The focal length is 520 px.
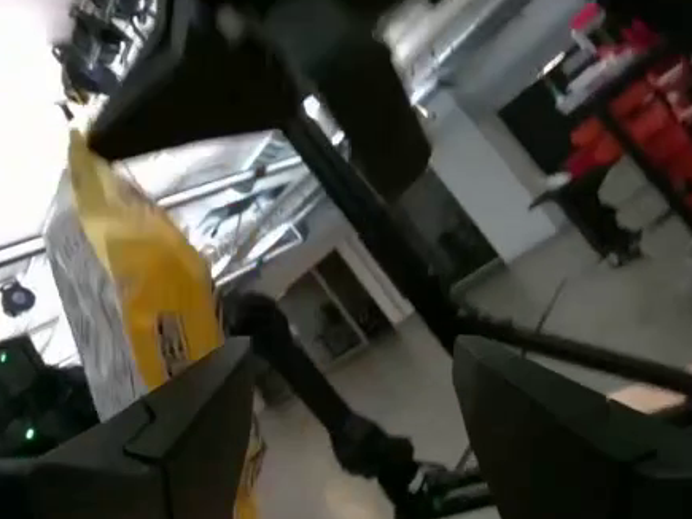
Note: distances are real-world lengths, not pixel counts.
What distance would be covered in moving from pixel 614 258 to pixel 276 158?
9.522 feet

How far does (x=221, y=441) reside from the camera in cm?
7.8

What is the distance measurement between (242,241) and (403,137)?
5522 millimetres

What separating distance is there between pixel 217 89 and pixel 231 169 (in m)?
4.452

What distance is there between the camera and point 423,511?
0.741m

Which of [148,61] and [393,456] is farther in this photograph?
[393,456]

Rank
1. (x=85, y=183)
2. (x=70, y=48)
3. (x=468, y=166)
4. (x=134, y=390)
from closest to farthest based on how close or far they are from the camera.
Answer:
(x=134, y=390) < (x=85, y=183) < (x=70, y=48) < (x=468, y=166)

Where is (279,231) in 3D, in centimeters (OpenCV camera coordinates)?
(-73.6, -30.0, 553.1)

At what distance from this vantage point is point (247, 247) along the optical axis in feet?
18.215

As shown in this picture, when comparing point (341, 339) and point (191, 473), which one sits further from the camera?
point (341, 339)

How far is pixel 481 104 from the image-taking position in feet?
16.002

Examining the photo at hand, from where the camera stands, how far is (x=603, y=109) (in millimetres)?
2264

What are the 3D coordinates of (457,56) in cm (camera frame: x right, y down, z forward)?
(101.6, -188.0, 488.5)

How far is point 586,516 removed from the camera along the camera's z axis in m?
0.066

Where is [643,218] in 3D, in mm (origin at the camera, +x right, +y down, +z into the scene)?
(1320, -181, 2405)

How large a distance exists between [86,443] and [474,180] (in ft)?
17.091

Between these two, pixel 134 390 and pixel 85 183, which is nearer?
pixel 134 390

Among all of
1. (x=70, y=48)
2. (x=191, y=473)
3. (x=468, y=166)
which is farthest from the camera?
(x=468, y=166)

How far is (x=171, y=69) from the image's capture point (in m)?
0.168

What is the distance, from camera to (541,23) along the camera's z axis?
4473 mm

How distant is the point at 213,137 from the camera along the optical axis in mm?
191

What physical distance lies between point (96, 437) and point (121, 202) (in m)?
0.119

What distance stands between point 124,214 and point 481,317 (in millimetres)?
498
